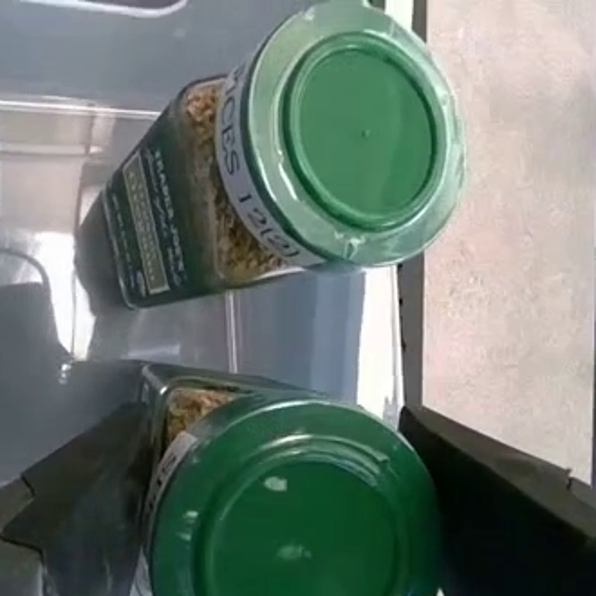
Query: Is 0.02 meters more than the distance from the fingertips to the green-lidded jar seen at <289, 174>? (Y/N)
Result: N.
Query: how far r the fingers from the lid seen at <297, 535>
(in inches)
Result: Approximately 1.2 inches.
